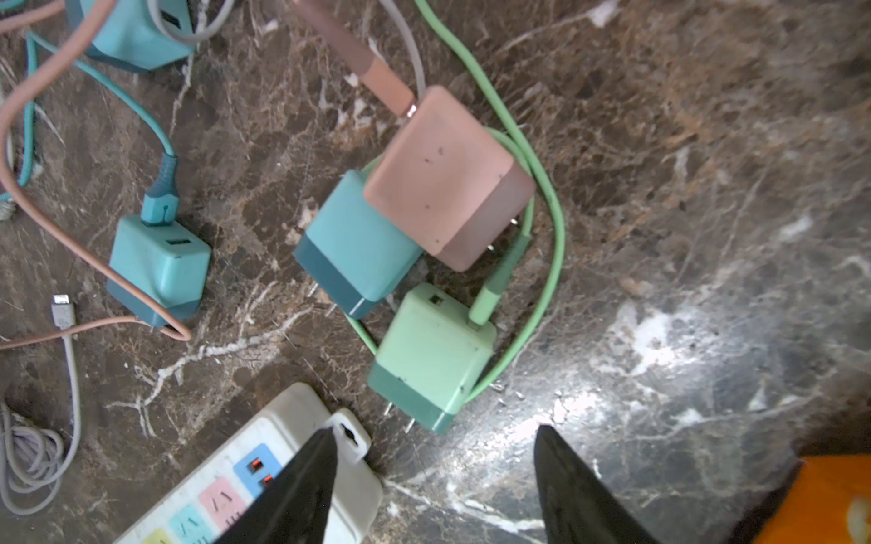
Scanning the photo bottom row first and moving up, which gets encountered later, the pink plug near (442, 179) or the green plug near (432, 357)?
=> the pink plug
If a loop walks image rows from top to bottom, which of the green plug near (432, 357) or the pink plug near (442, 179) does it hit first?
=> the pink plug
